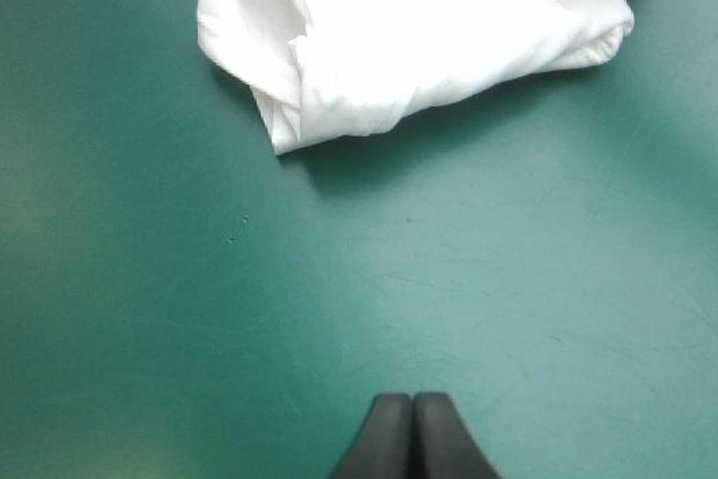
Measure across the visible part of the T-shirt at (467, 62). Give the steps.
Actual span ≈ 21.7 cm
Edges: (214, 62), (604, 62)
Span in the image = 604 − 214 = 390 px
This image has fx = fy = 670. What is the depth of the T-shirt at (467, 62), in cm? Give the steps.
Depth = focal length × actual span / span in the image = 670 × 21.7 / 390 = 37.3 cm
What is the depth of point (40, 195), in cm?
37.2
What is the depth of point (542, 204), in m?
0.370
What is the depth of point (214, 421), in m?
0.343
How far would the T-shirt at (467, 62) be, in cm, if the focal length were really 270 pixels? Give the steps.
Depth = focal length × actual span / span in the image = 270 × 21.7 / 390 = 15.0 cm
